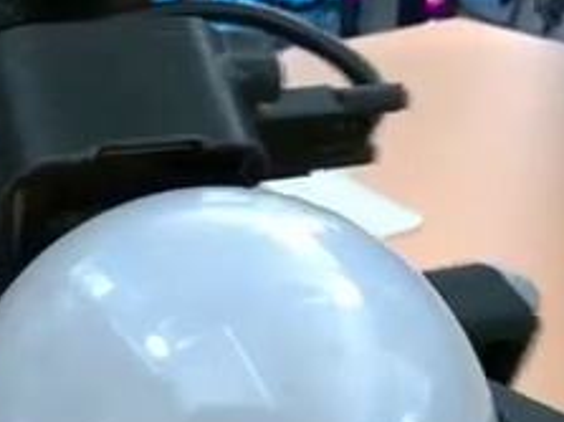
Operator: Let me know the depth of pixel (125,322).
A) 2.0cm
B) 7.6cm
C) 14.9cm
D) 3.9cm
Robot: B) 7.6cm
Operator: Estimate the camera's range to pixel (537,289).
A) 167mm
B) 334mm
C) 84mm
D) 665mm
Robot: D) 665mm
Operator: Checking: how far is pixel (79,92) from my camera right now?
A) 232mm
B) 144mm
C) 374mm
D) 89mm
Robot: B) 144mm
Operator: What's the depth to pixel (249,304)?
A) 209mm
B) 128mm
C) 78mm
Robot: C) 78mm
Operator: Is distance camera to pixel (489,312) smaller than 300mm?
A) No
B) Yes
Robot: B) Yes
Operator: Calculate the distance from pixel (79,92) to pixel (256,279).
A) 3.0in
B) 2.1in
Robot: A) 3.0in
